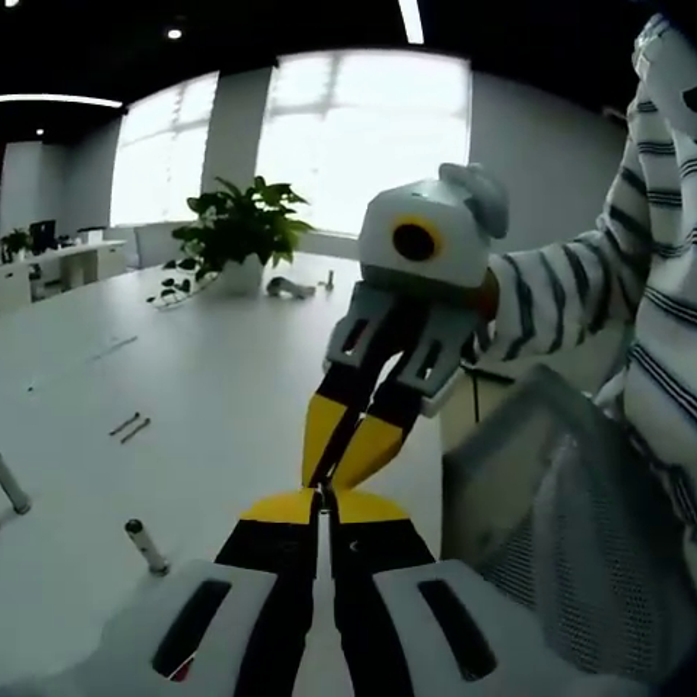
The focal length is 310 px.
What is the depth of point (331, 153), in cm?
220.5
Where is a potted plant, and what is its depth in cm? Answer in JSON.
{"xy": [247, 228], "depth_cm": 81.5}
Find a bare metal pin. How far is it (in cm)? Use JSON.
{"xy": [134, 529], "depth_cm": 14.7}
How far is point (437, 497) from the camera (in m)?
0.283
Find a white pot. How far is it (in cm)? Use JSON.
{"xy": [241, 279], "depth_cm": 87.9}
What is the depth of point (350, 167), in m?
2.209
